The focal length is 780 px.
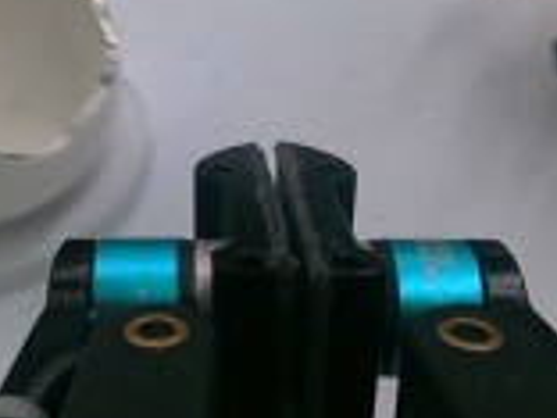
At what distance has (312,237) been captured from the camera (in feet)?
0.292

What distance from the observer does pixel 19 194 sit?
0.312 metres

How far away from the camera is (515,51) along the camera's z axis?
45.8 cm

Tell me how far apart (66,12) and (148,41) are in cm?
11.7

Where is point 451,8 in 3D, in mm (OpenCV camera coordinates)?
(104, -122, 484)

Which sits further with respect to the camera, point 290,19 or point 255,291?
point 290,19

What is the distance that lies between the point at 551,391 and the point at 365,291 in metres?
0.021

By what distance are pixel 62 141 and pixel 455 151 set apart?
20.3 centimetres

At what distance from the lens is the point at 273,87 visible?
0.435m

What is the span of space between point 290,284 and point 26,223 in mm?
284

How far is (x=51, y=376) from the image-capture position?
77mm

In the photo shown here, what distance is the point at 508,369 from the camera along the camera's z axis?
0.236ft

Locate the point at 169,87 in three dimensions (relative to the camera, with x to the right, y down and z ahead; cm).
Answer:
(-6.2, -6.9, 43.4)

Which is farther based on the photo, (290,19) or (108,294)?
(290,19)

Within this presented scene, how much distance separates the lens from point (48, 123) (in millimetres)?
361

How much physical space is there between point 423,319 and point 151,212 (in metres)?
0.301

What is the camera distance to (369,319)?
0.273 ft

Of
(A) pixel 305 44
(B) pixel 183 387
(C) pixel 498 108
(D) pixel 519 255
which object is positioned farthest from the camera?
(A) pixel 305 44

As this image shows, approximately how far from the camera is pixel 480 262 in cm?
9.1

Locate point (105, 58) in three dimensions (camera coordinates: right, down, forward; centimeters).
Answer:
(-7.7, -6.6, 33.4)

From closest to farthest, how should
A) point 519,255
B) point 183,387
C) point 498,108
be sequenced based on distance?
point 183,387, point 519,255, point 498,108

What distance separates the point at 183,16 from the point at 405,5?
137mm
